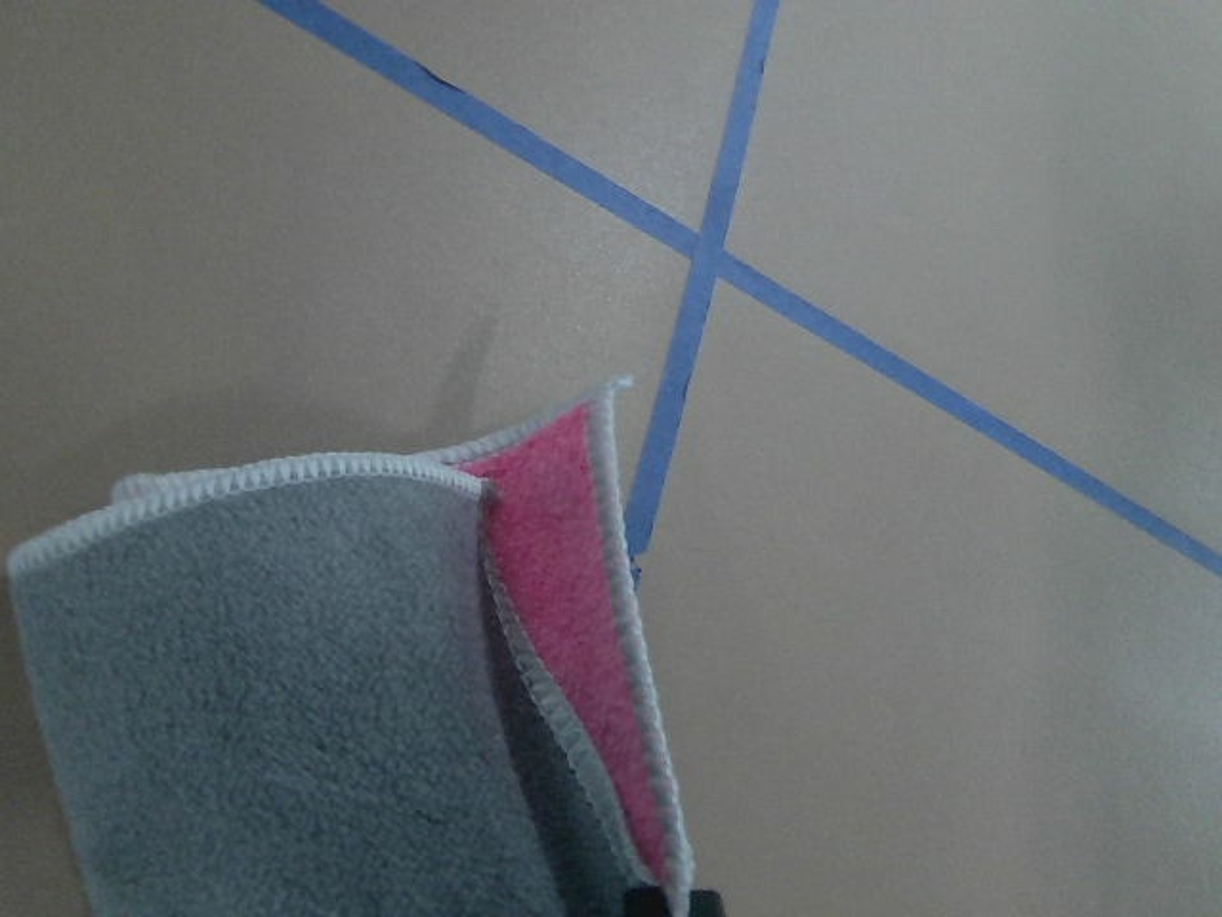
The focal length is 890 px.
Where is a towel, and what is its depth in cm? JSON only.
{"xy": [340, 682], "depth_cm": 18.6}
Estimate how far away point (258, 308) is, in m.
0.210
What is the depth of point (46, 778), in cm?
17.3
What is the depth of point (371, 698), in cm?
18.8
